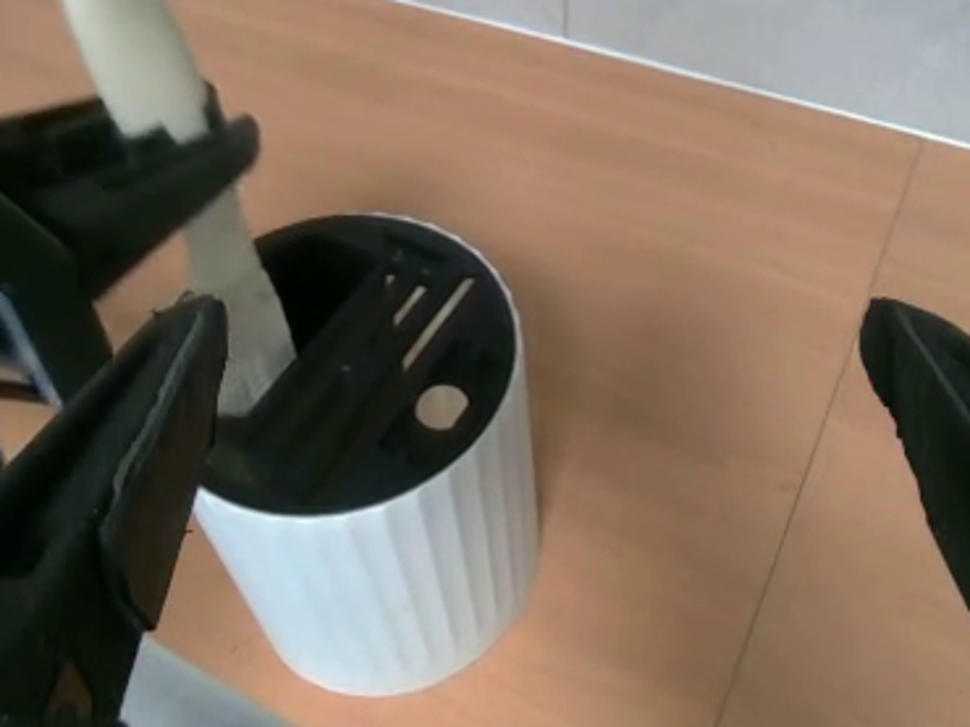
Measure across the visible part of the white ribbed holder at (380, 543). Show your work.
Actual size ≈ 14.6 cm
Edges: (263, 627), (528, 439)
Size in pixels = sqrt((528 - 263)^2 + (627 - 439)^2) = 325 px
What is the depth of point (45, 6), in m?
0.863
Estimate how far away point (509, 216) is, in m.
0.627
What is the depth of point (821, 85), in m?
0.668
